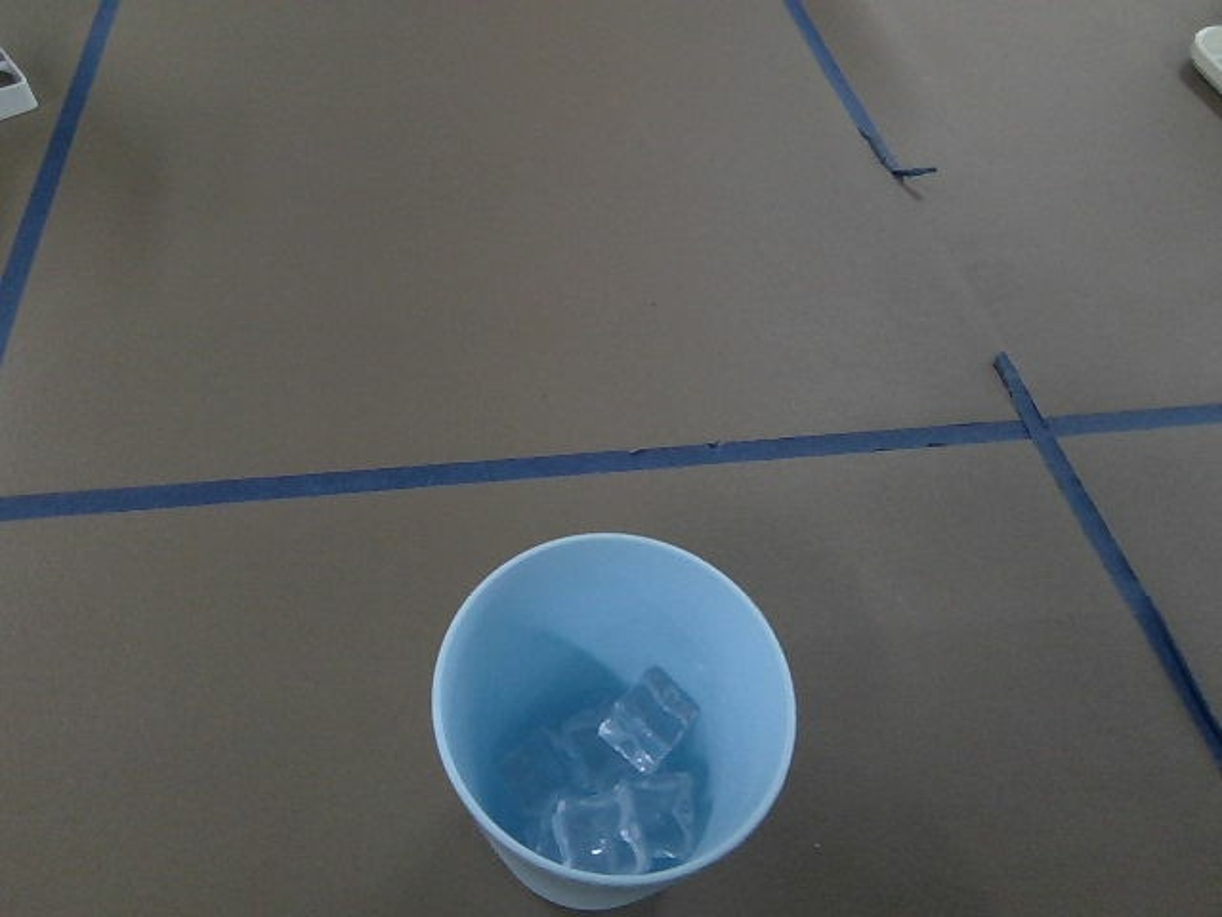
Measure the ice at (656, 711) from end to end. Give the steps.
True size: about 2.3 cm
Edge pixels: (619, 754), (679, 686)
Size in pixels = sqrt((679 - 619)^2 + (754 - 686)^2) = 91 px
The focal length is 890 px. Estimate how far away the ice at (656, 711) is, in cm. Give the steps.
Distance = focal length * true size / size in pixels = 890 * 2.3 / 91 = 22.5 cm
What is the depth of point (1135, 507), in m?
0.338
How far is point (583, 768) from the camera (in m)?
0.235
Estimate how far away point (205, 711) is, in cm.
26.1
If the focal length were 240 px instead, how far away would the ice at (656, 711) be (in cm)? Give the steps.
Distance = focal length * true size / size in pixels = 240 * 2.3 / 91 = 6.1 cm
